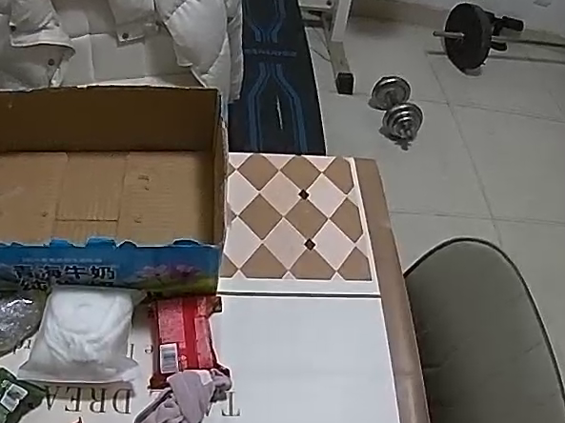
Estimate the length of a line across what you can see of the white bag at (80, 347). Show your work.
Actual span ~ 9.7 cm
Opposite edges: (78, 384), (85, 289)
Span in pixels = sqrt((85 - 78)**2 + (384 - 289)**2) = 95 px
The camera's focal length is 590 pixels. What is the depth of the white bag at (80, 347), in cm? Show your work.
Depth = focal length * actual span / span in pixels = 590 * 9.7 / 95 = 60.2 cm
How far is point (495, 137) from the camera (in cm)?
192.1
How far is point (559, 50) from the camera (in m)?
2.34
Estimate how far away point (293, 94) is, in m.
1.72
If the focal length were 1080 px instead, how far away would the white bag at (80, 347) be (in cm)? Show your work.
Depth = focal length * actual span / span in pixels = 1080 * 9.7 / 95 = 110.3 cm
